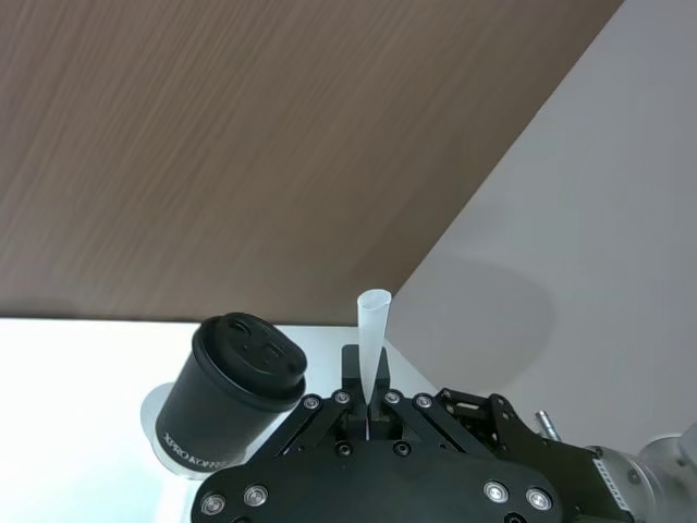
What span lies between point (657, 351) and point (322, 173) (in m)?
0.525

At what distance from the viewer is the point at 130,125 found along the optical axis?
29.7 centimetres

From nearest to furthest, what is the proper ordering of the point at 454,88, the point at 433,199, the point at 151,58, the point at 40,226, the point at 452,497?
the point at 452,497, the point at 151,58, the point at 40,226, the point at 454,88, the point at 433,199

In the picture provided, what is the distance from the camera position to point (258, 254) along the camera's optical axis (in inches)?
19.54

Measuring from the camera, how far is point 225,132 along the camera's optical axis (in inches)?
13.97

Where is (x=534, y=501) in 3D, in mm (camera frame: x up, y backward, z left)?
(-61, -108, -48)

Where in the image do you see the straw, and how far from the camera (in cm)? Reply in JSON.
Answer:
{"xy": [373, 328], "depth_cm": 15.7}

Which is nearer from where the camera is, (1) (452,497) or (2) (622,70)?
(1) (452,497)

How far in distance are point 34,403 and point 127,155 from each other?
0.590 ft

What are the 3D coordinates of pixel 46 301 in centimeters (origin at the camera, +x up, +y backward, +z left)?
(-3.1, -34.5, 24.5)

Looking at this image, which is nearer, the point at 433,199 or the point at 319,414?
the point at 319,414

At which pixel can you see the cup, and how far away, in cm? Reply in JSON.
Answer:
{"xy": [223, 398], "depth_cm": 27.6}

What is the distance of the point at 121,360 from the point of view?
362 millimetres

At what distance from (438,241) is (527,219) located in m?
0.171

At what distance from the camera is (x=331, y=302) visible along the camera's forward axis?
0.721 m

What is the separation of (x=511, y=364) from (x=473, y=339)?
78mm

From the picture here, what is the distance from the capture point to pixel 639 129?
62.7 cm

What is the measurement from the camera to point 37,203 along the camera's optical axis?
0.289 metres

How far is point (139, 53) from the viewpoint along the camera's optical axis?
0.271 m
